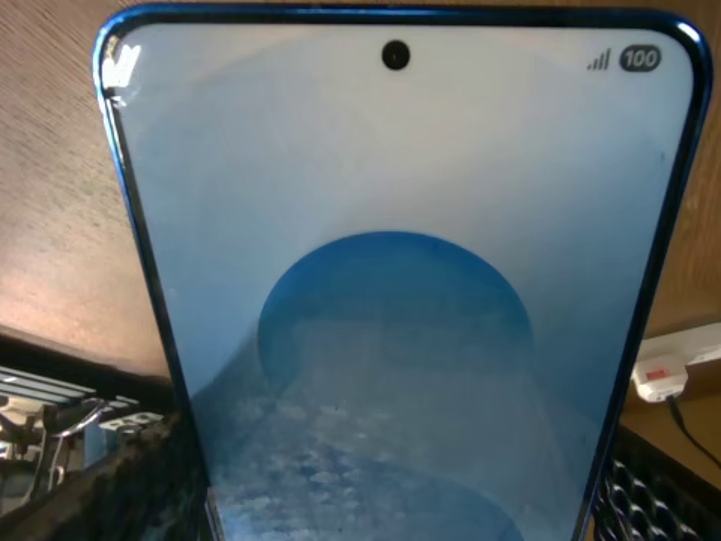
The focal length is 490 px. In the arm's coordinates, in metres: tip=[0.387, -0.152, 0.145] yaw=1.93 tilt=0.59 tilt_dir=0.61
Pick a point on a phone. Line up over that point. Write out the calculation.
Phone: at (403, 167)
Spot straight below the gripper: (401, 443)
Offset right in the image ≈ 0.005 m
Offset up in the image ≈ 0.050 m
Image right, in the arm's axes = (cos(yaw), sin(yaw)) = (cos(1.93), sin(1.93)) = (-0.352, 0.936)
Image up, in the arm's axes = (-sin(yaw), cos(yaw)) = (-0.936, -0.352)
Move = offset right · image right + offset up · image up = 0.005 · (-0.352, 0.936) + 0.050 · (-0.936, -0.352) = (-0.049, -0.013) m
New position = tip + move = (0.387, -0.152) + (-0.049, -0.013) = (0.338, -0.165) m
Length of the move = √((-0.049)² + (-0.013)²) = 0.051 m
Lined up before moving (within 0.02 m)? 0.051 ≥ 0.02, so no
